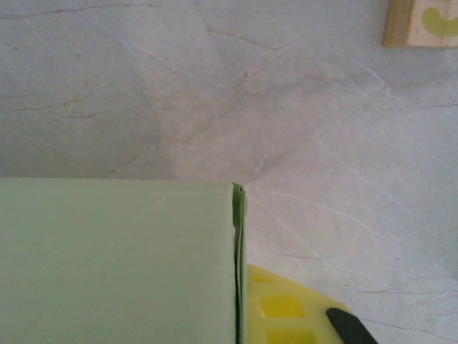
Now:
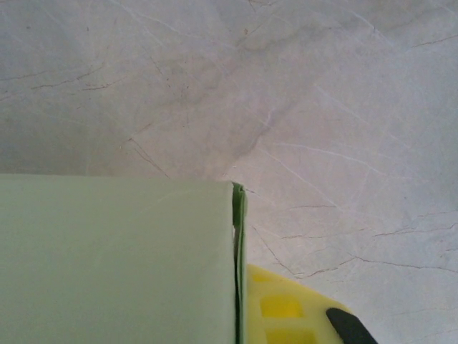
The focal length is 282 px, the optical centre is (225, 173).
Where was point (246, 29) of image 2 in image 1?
[246, 72]
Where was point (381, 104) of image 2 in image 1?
[383, 163]
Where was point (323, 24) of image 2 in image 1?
[330, 75]
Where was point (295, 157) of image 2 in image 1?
[284, 206]
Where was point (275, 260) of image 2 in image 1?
hidden
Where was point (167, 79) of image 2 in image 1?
[157, 115]
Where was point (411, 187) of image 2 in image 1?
[404, 249]
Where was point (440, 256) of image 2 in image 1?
[426, 321]
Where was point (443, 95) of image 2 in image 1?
[451, 161]
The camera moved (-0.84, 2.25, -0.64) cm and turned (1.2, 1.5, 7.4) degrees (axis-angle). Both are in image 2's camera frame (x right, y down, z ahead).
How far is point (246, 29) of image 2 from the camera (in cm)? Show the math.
In image 1: (246, 72)
Lens distortion: small
Without the rotation = (246, 72) rotated by (-1.2, -1.5, -7.4) degrees = (226, 77)
Shift in y = 77 - 29 = 48 px
Pixels from centre = 77 - 173 = -96 px
Depth = (focal length * move down - pixels from centre * move ahead) / shift = (282 * 2.25 - (-96) * (-0.64)) / 48 = (634.5 - 61.44) / 48 = 573.06 / 48 = 11.9 cm
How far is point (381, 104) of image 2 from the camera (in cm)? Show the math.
In image 1: (383, 163)
Lens distortion: small
Without the rotation = (383, 163) rotated by (-1.2, -1.5, -7.4) degrees = (371, 150)
Shift in y = 150 - 104 = 46 px
Pixels from centre = 150 - 173 = -23 px
Depth = (focal length * move down - pixels from centre * move ahead) / shift = (282 * 2.25 - (-23) * (-0.64)) / 46 = (634.5 - 14.72) / 46 = 619.78 / 46 = 13.5 cm
